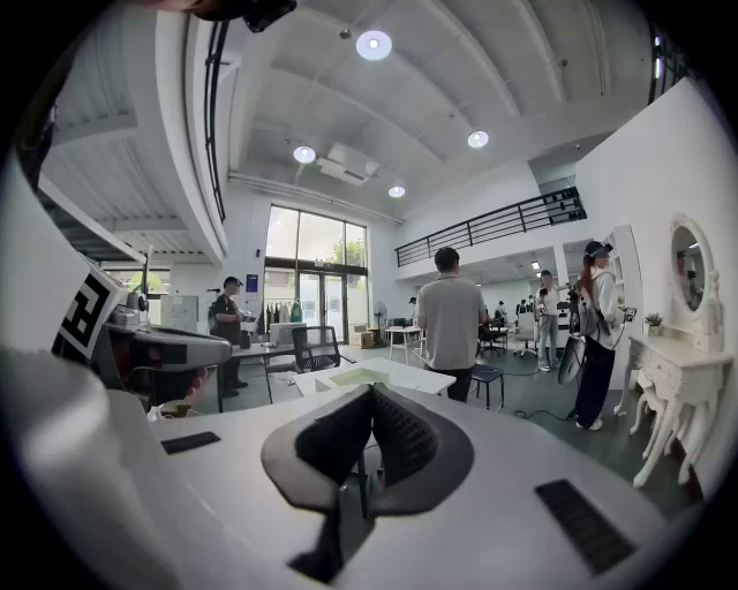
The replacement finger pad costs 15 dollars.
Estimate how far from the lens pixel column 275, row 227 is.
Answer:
Estimated at 501 centimeters.
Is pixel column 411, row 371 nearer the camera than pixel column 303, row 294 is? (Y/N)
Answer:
Y
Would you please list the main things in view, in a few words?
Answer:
Gripper, people, tables, chairs, oval mirror, ceiling lights, railing, windows
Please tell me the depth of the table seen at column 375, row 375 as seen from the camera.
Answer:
99 centimeters from the camera.
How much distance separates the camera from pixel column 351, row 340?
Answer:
607 centimeters, roughly.
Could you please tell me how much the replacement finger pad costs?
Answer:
The replacement finger pad costs 15 dollars.
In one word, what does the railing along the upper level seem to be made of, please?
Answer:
Metal
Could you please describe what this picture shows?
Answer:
A fisheye view from a gripper shows a bright, high-ceilinged white workspace with several people standing among tables and chairs.
